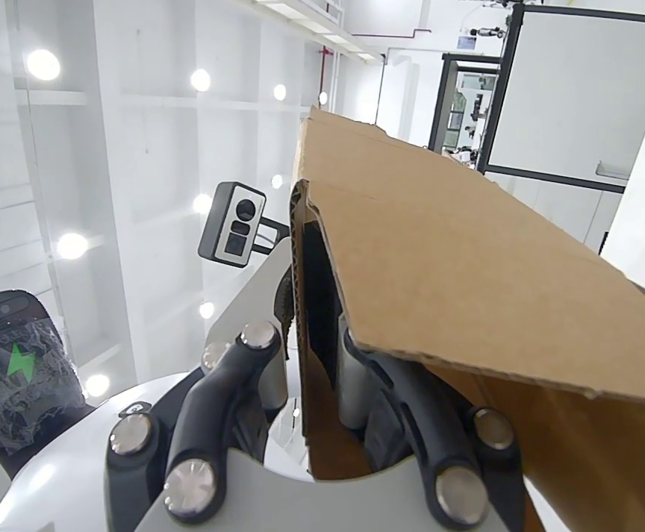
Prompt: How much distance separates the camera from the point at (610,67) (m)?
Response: 0.73

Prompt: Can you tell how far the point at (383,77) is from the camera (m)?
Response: 6.88

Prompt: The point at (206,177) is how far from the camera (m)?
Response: 5.16

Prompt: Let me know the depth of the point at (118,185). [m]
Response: 4.06

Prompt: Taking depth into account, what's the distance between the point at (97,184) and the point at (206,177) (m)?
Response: 1.49

